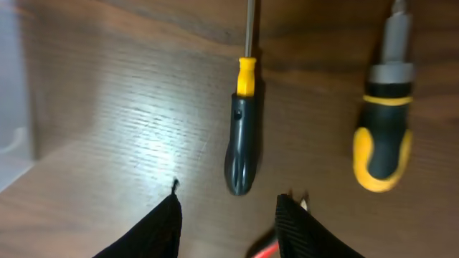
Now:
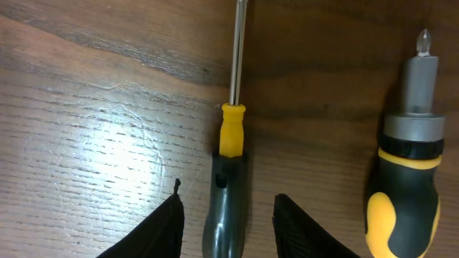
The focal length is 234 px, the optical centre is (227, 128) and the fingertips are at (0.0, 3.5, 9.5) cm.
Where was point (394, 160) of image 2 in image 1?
[373, 100]
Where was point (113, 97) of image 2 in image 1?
[161, 55]
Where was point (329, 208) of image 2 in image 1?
[324, 143]
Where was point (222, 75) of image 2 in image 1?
[240, 37]
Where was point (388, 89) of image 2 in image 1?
[374, 45]
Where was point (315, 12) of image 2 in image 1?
out of view
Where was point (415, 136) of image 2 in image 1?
[389, 79]
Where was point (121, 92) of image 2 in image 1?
[167, 51]
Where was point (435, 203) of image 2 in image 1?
[404, 133]
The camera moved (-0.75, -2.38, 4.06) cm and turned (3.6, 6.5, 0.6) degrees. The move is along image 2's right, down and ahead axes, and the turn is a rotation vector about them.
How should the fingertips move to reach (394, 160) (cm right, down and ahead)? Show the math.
In image 1: (373, 100)
Lens distortion: small
Without the rotation = (373, 100) rotated by (-3.6, -6.5, -0.6) degrees = (338, 115)
Shift in x = 338 − 394 = -56 px
Pixels from centre = 338 − 227 = 111 px
Depth = (focal length × move right − pixels from centre × move ahead) ÷ shift = (234 × (-0.75) − 111 × 4.06) ÷ (-56) = (-175.5 − 450.66) ÷ (-56) = -626.16 ÷ (-56) = 11.2 cm
Right of the camera = (x − centre x) × depth ÷ focal length = (394 − 227) × 11.2 ÷ 234 = 8.0 cm
Down from the camera = (y − centre y) × depth ÷ focal length = (160 − 128) × 11.2 ÷ 234 = 1.5 cm
From the fingertips = (right, down, depth) − fingertips = (8.0, 1.5, 11.2) − (0.0, 3.5, 9.5) = (8.0, -2.0, 1.7) cm
Between the fingers? no
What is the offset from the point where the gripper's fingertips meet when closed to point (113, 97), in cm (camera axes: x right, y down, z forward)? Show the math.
In image 1: (161, 55)
Lens distortion: small
Without the rotation = (161, 55) rotated by (-3.6, -6.5, -0.6) degrees = (132, 69)
Shift in y = 69 − 97 = -28 px
Pixels from centre = 69 − 128 = -59 px
Depth = (focal length × move down − pixels from centre × move ahead) ÷ shift = (234 × (-2.38) − (-59) × 4.06) ÷ (-28) = (-556.92 − (-239.54)) ÷ (-28) = -317.38 ÷ (-28) = 11.3 cm
Right of the camera = (x − centre x) × depth ÷ focal length = (113 − 227) × 11.3 ÷ 234 = -5.5 cm
Down from the camera = (y − centre y) × depth ÷ focal length = (97 − 128) × 11.3 ÷ 234 = -1.5 cm
From the fingertips = (right, down, depth) − fingertips = (-5.5, -1.5, 11.3) − (0.0, 3.5, 9.5) = (-5.5, -5.0, 1.8) cm
Between the fingers? no
